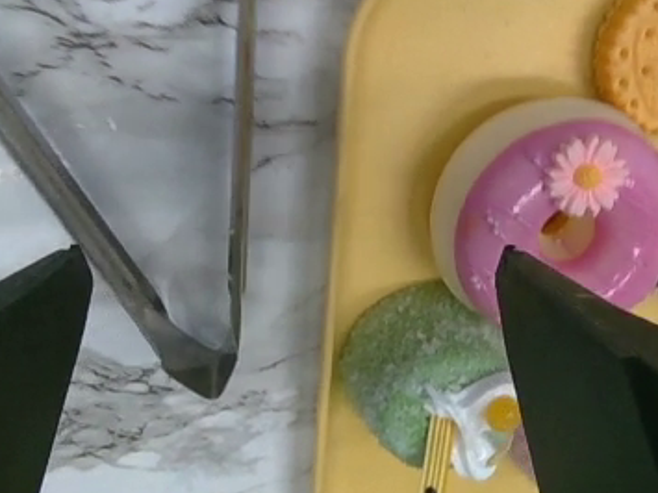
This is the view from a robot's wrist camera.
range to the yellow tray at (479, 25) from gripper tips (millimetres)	95
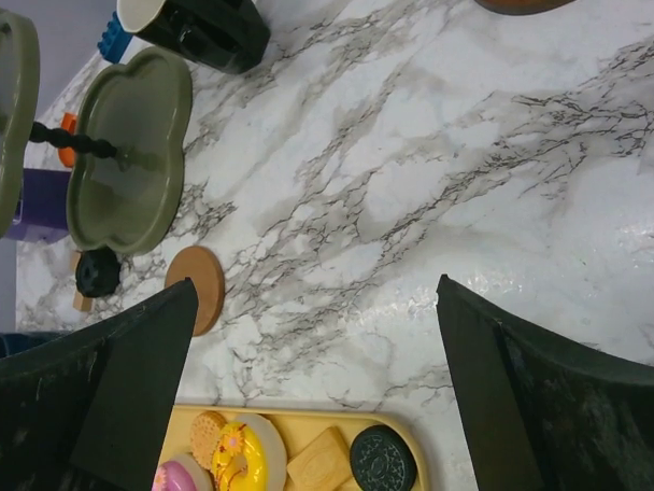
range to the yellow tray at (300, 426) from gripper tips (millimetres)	223
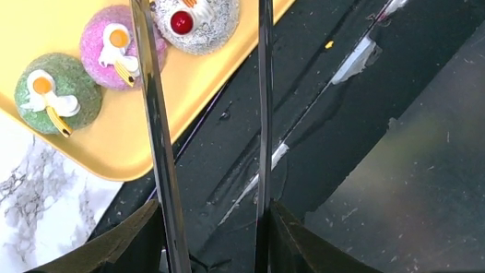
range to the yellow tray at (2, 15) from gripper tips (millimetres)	212
